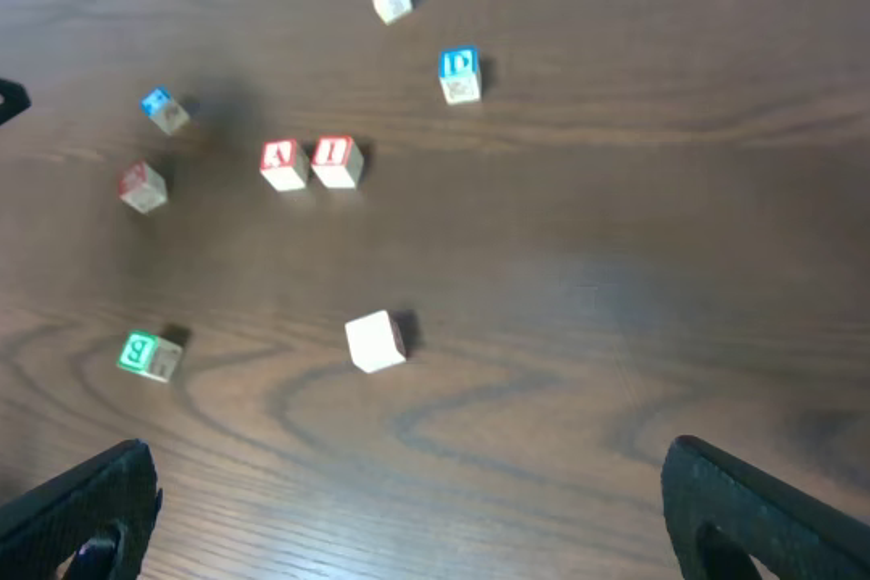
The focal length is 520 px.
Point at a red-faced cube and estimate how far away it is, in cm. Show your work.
Location: (285, 161)
Endpoints: (285, 140), (285, 190)
Apparent span = 190 − 140 = 50 px
True span ≈ 4.2 cm
Depth = focal length × true span / apparent span = 520 × 4.2 / 50 = 43.7 cm
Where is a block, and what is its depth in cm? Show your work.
Location: (371, 331)
Endpoints: (365, 315), (383, 367)
Apparent span = √((383 − 365)² + (367 − 315)²) = 55 px
True span ≈ 3.8 cm
Depth = focal length × true span / apparent span = 520 × 3.8 / 55 = 35.9 cm
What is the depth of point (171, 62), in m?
0.592
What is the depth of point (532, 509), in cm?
31.1
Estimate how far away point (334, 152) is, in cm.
42.6
